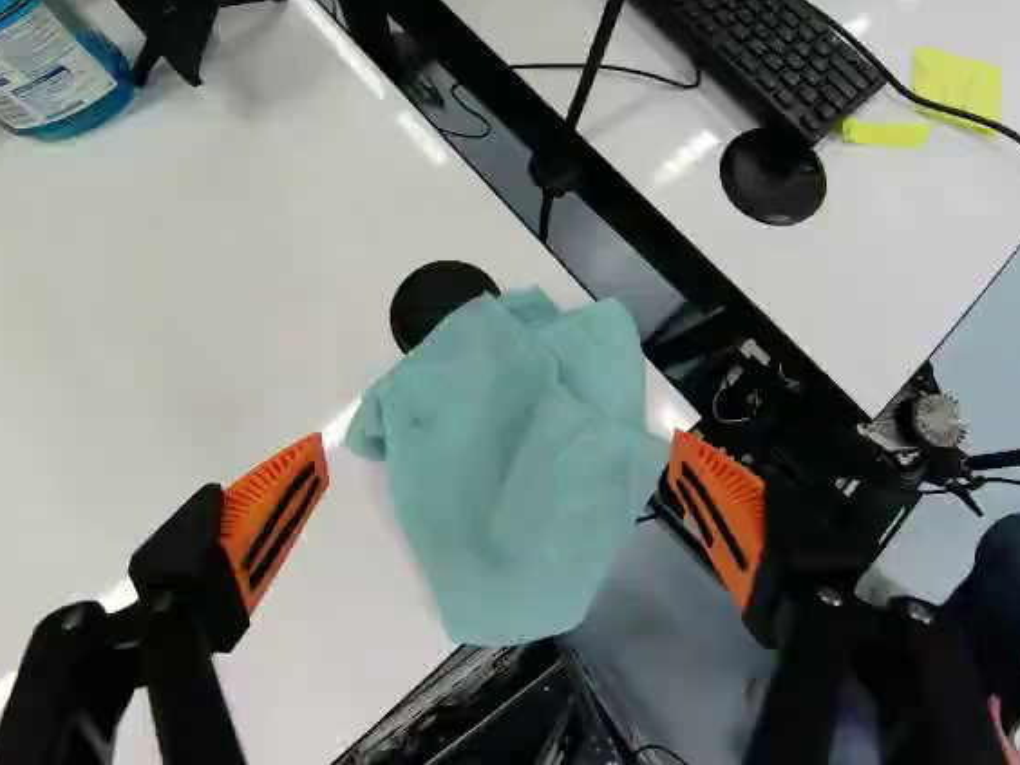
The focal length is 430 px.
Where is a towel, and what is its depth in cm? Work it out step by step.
Pixel: (509, 458)
Edges: (452, 313), (599, 586)
Size in pixels = √((599 - 452)² + (586 - 313)²) = 310 px
Actual size ≈ 20.4 cm
Depth = focal length × actual size / size in pixels = 430 × 20.4 / 310 = 28.3 cm
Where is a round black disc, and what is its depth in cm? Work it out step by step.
Pixel: (442, 299)
Edges: (390, 325), (478, 268)
Size in pixels = √((478 - 390)² + (325 - 268)²) = 105 px
Actual size ≈ 8.1 cm
Depth = focal length × actual size / size in pixels = 430 × 8.1 / 105 = 33.2 cm
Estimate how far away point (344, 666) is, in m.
0.282
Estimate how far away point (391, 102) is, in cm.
36.9
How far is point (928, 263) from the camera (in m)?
0.344
